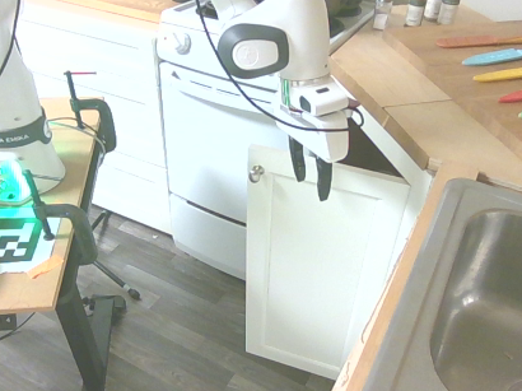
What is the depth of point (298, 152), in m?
0.931
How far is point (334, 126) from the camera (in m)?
0.776
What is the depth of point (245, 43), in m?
0.741
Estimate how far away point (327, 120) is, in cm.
77.3
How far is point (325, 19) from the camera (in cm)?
75.6
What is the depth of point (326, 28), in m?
0.763
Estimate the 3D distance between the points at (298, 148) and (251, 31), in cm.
26.0
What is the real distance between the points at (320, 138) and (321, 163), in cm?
5.5
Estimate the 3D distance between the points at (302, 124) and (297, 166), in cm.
11.3
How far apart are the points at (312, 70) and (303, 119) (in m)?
0.093
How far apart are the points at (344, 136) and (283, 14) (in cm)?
20.7
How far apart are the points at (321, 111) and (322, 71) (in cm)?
7.0
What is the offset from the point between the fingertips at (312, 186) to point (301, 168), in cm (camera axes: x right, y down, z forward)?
-2.0, -3.4, 1.8
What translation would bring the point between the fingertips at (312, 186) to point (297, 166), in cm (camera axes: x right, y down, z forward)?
-2.8, -3.9, 1.2
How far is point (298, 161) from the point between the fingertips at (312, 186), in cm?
5.5
